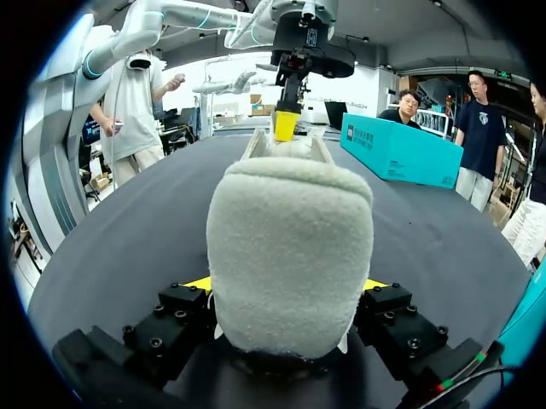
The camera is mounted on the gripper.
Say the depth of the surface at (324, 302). 5.4 centimeters
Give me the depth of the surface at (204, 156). 49.0 centimeters
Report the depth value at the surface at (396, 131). 30.9 centimeters
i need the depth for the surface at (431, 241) 18.9 centimeters
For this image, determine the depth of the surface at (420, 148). 32.3 centimeters
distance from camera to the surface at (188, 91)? 323.5 centimeters
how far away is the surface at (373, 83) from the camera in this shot 350.0 centimeters
